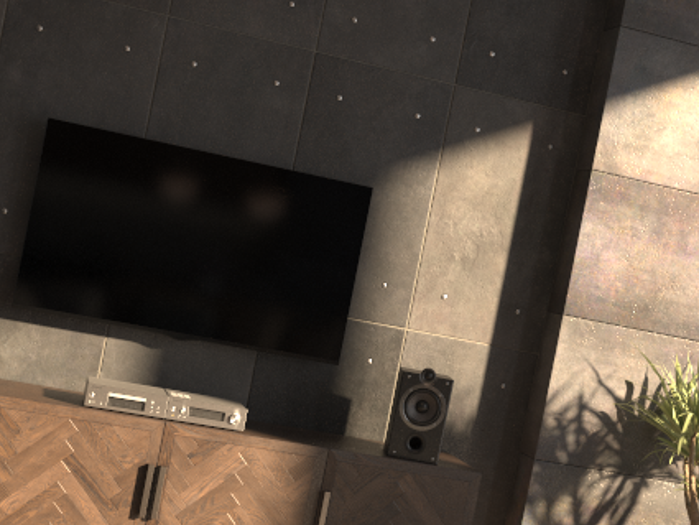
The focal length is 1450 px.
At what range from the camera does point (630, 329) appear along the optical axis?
233 inches

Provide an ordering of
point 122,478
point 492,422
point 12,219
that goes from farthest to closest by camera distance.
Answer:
point 492,422, point 12,219, point 122,478

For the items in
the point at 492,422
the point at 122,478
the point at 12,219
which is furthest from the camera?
the point at 492,422

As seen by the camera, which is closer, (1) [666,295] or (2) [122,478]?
(2) [122,478]

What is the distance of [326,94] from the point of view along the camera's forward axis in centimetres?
585

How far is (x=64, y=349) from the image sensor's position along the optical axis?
568cm

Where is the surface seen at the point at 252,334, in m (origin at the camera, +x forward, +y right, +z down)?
(5.74, -0.38, 0.29)

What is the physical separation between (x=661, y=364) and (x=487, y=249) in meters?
0.87

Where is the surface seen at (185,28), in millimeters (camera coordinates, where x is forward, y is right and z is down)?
(5736, -630, -901)

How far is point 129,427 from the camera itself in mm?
5219

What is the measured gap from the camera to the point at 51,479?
17.0 feet

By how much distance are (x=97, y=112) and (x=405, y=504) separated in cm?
190

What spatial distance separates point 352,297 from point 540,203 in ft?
2.90

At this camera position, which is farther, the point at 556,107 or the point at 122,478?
the point at 556,107

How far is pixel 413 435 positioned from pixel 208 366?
89cm

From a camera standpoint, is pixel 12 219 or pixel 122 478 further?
pixel 12 219

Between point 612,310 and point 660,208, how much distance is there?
0.47 m

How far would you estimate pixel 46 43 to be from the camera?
18.5 feet

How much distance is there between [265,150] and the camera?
5810 mm

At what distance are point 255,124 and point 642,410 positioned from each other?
6.27 feet

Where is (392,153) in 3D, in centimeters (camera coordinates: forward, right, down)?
(591, 18, -44)

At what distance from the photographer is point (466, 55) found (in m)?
5.96

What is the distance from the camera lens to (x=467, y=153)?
597cm
